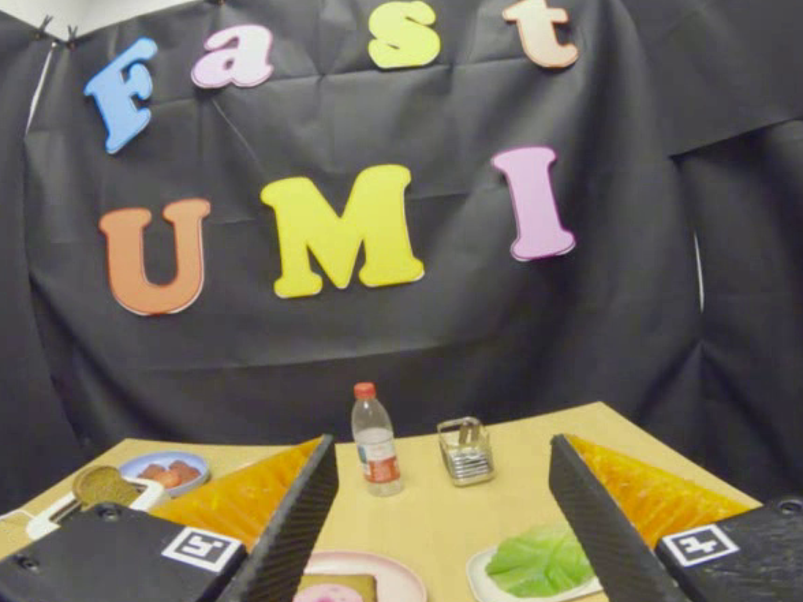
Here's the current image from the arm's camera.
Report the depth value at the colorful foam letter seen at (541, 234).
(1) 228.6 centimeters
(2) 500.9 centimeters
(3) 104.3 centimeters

(3)

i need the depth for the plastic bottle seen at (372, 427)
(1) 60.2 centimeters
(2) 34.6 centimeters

(1)

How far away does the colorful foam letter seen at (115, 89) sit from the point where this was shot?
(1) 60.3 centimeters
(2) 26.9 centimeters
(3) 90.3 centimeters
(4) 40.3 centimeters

(3)

